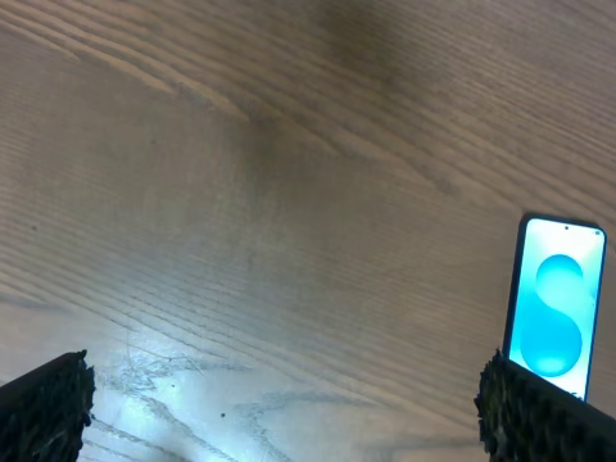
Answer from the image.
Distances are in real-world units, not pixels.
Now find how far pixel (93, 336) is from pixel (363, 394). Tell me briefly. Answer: Roughly 8.4 inches.
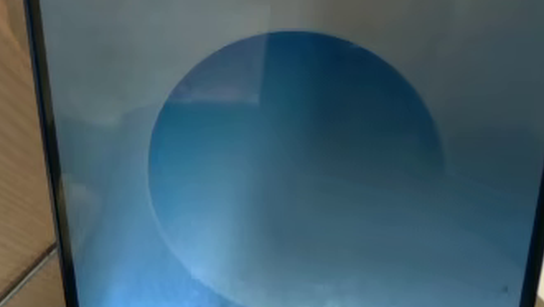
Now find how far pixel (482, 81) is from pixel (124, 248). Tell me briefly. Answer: Roughly 2.3 inches.
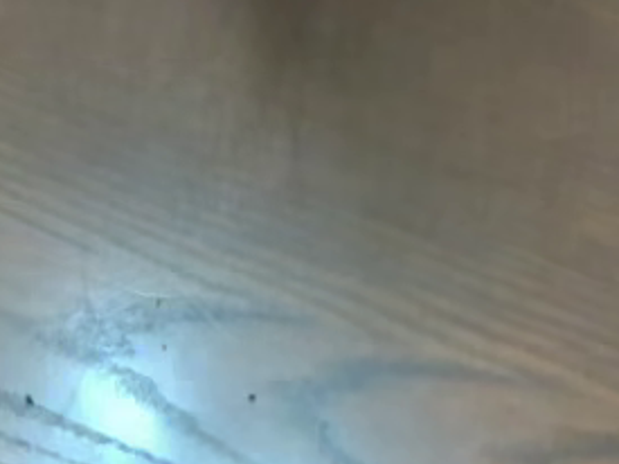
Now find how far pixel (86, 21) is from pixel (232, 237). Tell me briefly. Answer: Roughly 4.4 inches.
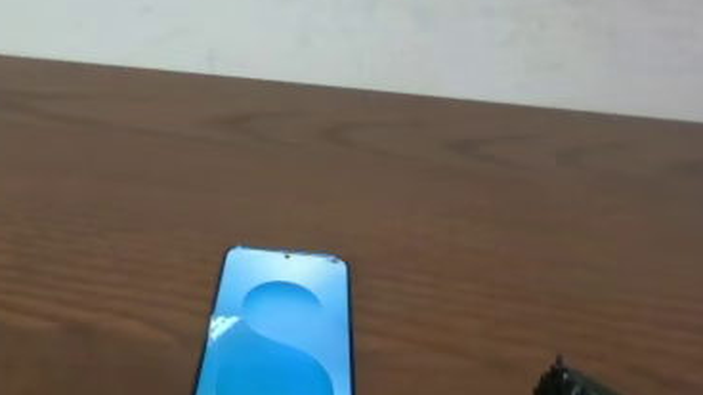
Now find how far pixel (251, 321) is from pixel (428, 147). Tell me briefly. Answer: Roughly 10.5 inches.
